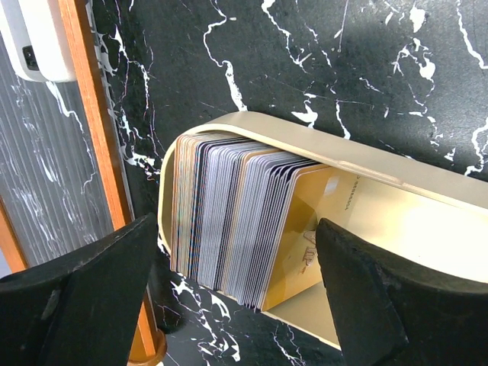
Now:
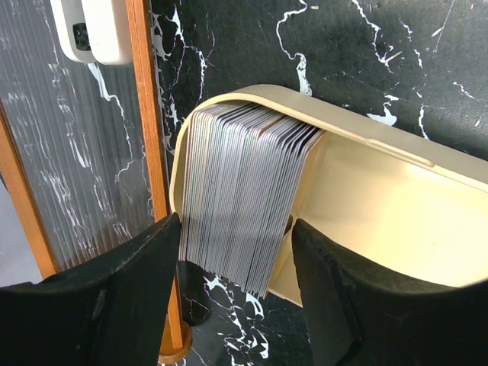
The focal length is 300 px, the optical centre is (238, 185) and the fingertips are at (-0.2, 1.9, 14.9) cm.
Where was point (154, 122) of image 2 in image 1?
[102, 132]
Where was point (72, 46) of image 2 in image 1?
[23, 67]
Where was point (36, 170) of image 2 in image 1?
[8, 188]
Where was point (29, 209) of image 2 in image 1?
[4, 226]
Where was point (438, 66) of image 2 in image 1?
[344, 64]
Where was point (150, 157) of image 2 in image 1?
[102, 165]
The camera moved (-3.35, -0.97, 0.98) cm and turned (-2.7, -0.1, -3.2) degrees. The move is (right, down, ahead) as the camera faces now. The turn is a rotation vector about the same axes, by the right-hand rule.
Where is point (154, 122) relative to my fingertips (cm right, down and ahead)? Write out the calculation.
Same point in image 1: (102, 132)
Lens distortion: small
With the camera's turn undone = (102, 132) rotated by (2.7, 0.1, 3.2) degrees = (105, 110)
Parallax in x = 105 - 154 = -49 px
Pixels from centre = 105 - 238 = -133 px
Depth = (focal length * move right - pixels from centre * move ahead) / parallax = (300 * (-3.35) - (-133) * 0.98) / (-49) = (-1005 - (-130.34)) / (-49) = -874.66 / (-49) = 17.9 cm
Right of the camera = (x - centre x) * depth / focal length = (154 - 238) * 17.9 / 300 = -5.0 cm
Down from the camera = (y - centre y) * depth / focal length = (122 - 185) * 17.9 / 300 = -3.8 cm
From the fingertips = (right, down, depth) - fingertips = (-5.0, -3.8, 17.9) - (-0.2, 1.9, 14.9) = (-4.8, -5.7, 3.0) cm
If I closed now, would that point be between the fingertips? no
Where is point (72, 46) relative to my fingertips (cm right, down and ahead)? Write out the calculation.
Same point in image 1: (23, 67)
Lens distortion: small
With the camera's turn undone = (23, 67) rotated by (2.7, 0.1, 3.2) degrees = (27, 38)
Parallax in x = 27 - 72 = -45 px
Pixels from centre = 27 - 238 = -211 px
Depth = (focal length * move right - pixels from centre * move ahead) / parallax = (300 * (-3.35) - (-211) * 0.98) / (-45) = (-1005 - (-206.78)) / (-45) = -798.22 / (-45) = 17.7 cm
Right of the camera ~ -10.0 cm
Down from the camera ~ -8.2 cm
From the fingertips = (right, down, depth) - fingertips = (-10.0, -8.2, 17.7) - (-0.2, 1.9, 14.9) = (-9.8, -10.1, 2.8) cm
If I closed now, would that point be between the fingertips? no
